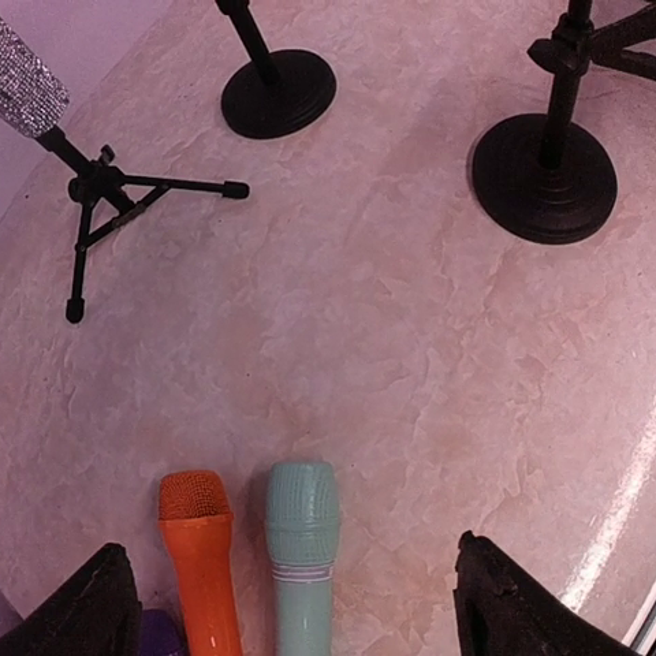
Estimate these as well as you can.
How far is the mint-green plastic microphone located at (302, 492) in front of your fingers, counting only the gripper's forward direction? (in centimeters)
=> Approximately 13.1 centimeters.
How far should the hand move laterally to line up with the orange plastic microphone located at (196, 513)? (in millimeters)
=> 57 millimeters left.
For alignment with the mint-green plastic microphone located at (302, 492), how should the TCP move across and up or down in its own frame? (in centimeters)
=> 0.7 centimeters right, 11.0 centimeters down.
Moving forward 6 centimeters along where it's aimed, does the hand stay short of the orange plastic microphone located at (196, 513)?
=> Yes.
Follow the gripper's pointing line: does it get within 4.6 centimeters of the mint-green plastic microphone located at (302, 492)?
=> No.
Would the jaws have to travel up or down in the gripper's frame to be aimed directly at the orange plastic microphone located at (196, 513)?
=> Down.
